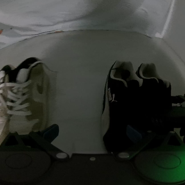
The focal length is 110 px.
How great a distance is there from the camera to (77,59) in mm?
370

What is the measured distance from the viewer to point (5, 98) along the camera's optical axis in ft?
0.588

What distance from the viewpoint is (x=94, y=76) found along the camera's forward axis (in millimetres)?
318

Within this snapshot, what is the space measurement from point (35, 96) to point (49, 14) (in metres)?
0.525

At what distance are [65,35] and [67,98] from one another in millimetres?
407

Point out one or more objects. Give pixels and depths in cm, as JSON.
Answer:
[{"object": "dim white shelf floor", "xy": [79, 79], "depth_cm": 31.0}]

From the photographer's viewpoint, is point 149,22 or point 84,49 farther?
point 149,22

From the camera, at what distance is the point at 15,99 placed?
0.591 ft

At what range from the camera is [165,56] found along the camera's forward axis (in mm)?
422

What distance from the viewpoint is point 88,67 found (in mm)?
342

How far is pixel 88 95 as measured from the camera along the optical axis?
27.8cm

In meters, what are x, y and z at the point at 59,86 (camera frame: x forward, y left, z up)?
(0.296, 0.095, 0.020)

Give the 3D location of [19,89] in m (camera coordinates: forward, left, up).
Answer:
(0.185, 0.156, 0.007)

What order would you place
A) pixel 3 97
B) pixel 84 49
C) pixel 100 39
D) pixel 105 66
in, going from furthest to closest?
1. pixel 100 39
2. pixel 84 49
3. pixel 105 66
4. pixel 3 97

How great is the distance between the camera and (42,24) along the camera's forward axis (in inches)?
19.06

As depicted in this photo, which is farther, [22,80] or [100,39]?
[100,39]

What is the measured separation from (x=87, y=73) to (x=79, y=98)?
0.303 ft

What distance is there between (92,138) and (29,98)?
0.158 metres
